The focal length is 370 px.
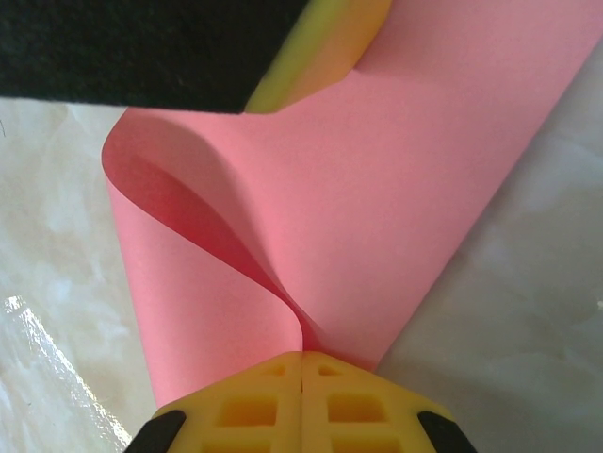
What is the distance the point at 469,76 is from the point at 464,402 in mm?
68

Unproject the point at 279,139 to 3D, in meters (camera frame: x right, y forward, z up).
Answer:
(-0.006, 0.092, 0.023)

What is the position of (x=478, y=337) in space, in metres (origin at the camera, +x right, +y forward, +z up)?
(0.037, 0.078, -0.022)

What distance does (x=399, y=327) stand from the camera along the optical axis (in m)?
0.084

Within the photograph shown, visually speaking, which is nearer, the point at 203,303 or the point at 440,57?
the point at 440,57

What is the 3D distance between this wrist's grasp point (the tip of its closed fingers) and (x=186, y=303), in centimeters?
4.1

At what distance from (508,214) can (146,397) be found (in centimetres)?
12.0

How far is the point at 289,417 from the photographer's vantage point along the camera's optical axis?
6.1 centimetres

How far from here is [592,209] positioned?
0.221ft

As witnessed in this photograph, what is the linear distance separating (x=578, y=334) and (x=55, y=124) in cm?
16.2

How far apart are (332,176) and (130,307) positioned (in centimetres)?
8.1

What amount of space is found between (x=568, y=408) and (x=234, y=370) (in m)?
0.079

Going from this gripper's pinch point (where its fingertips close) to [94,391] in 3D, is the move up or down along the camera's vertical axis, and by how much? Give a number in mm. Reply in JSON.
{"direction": "down", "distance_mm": 23}

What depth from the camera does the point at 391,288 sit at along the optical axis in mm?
84

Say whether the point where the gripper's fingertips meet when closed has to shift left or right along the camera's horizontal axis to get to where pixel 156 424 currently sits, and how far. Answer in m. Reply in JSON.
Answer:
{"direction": "left", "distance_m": 0.024}

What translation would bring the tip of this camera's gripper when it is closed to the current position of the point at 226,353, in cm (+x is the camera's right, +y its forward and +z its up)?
(-2.2, 1.3, 0.0)

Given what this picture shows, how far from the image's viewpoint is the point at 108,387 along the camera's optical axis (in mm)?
130

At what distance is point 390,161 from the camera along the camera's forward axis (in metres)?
0.082

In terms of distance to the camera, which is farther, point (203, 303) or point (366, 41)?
point (203, 303)

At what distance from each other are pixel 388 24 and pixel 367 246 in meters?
0.048

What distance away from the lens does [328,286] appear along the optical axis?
0.299 feet

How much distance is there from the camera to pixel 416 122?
7.8cm

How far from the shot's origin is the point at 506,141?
0.072 m

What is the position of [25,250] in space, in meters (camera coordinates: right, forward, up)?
(-0.108, 0.144, -0.008)

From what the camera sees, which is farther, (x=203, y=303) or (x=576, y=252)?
(x=203, y=303)
